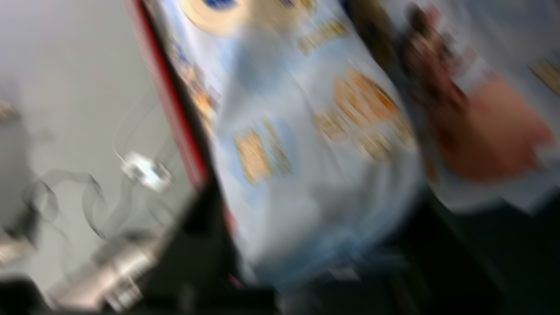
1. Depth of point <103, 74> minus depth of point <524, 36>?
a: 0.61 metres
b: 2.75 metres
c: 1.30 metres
c
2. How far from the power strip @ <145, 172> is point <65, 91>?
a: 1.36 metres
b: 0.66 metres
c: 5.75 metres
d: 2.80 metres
b
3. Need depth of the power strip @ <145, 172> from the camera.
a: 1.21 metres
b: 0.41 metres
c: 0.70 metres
a
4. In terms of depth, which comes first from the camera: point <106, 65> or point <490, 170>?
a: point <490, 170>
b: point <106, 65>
a
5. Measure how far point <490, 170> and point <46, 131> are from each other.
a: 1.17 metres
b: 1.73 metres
b
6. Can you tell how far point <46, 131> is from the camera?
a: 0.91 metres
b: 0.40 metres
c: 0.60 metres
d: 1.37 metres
d
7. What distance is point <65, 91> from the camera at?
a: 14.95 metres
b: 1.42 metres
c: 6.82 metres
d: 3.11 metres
b
